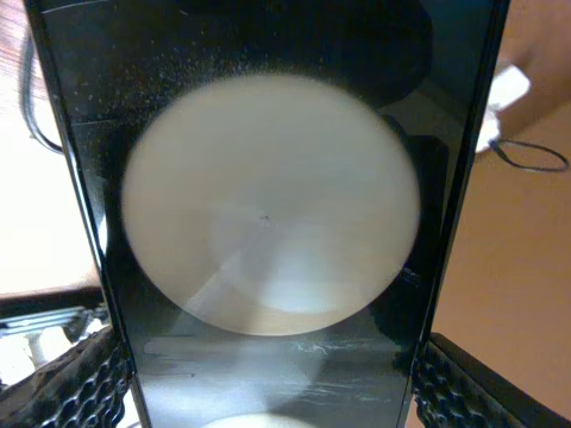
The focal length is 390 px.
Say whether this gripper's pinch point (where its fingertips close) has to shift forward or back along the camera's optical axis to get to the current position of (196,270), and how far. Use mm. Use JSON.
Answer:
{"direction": "back", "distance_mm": 19}

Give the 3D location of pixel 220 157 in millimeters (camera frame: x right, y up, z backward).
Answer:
(-11, 10, -67)

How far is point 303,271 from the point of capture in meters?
0.076

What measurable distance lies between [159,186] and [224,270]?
0.021 meters

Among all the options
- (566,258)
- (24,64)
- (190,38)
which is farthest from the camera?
(566,258)

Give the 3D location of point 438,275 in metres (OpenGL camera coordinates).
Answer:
(0.031, -0.013, -0.080)

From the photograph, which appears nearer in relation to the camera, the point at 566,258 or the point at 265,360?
the point at 265,360

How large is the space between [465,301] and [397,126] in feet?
2.968

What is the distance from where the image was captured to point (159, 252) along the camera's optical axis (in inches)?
2.94

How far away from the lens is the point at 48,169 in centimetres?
26.6

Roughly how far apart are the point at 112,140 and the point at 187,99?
0.015m

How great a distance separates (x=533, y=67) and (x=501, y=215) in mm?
397

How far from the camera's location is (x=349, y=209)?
71 millimetres

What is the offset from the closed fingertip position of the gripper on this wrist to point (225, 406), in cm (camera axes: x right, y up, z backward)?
(-1.3, -1.5, -0.2)

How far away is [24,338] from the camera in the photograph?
0.447 meters

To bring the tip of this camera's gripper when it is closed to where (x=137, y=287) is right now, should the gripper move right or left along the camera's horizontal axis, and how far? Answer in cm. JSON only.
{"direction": "left", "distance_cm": 2.8}

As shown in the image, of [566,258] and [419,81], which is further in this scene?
[566,258]

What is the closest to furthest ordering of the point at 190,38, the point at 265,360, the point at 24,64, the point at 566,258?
the point at 190,38, the point at 265,360, the point at 24,64, the point at 566,258

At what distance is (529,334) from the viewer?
0.793 m

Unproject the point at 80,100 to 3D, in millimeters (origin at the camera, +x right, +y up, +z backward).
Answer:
(-34, 19, -63)

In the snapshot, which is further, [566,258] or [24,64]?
[566,258]

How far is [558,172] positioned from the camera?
79.4 cm

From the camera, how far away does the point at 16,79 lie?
0.197 m

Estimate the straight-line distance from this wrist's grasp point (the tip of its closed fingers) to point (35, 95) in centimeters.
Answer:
20.4

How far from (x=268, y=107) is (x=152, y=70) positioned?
0.020 metres

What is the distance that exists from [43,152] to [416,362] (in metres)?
0.259

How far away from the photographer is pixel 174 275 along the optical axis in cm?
7.7
